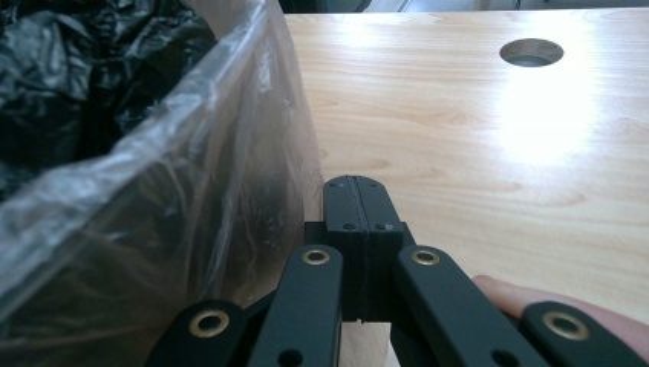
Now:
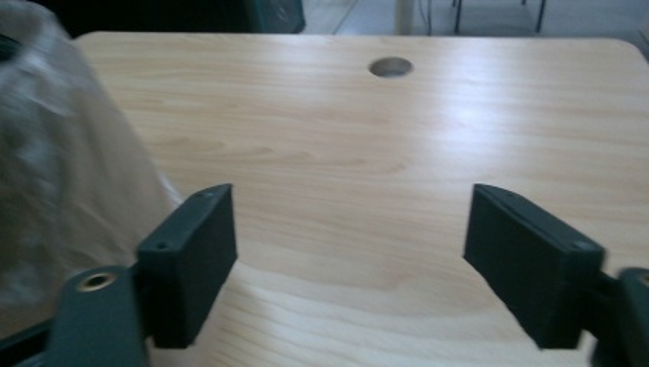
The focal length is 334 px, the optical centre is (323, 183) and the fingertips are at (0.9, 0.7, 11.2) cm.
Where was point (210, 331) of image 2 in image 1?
out of view
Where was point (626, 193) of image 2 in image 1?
out of view
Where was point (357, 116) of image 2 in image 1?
[499, 120]
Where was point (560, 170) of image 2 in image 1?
out of view
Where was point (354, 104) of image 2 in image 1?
[490, 103]
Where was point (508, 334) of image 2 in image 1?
out of view
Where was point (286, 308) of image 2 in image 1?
out of view
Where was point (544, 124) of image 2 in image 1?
out of view
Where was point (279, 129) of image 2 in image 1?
[395, 135]
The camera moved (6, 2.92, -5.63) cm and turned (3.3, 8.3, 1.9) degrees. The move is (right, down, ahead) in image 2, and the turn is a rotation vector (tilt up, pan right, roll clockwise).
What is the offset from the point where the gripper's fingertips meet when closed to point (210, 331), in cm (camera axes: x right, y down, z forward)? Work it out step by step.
In image 1: out of view, so can't triangulate
Estimated depth ≈ 19.4 cm
Right of the camera = (x - centre x) · depth / focal length = (210 - 323) · 19.4 / 334 = -6.6 cm
Down from the camera = (y - centre y) · depth / focal length = (331 - 183) · 19.4 / 334 = 8.6 cm
Offset = (right, down, depth) - fingertips = (-6.6, 8.6, 19.4) - (0.9, 0.7, 11.2) = (-7.5, 7.9, 8.2) cm
Between the fingers? no
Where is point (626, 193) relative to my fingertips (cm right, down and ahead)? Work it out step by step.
In image 1: out of view, so can't triangulate
Estimated depth ≈ 22.9 cm
Right of the camera ≈ 21.0 cm
Down from the camera ≈ 0.7 cm
Offset = (right, down, depth) - fingertips = (21.0, 0.7, 22.9) - (0.9, 0.7, 11.2) = (20.1, 0.0, 11.7) cm
Between the fingers? no
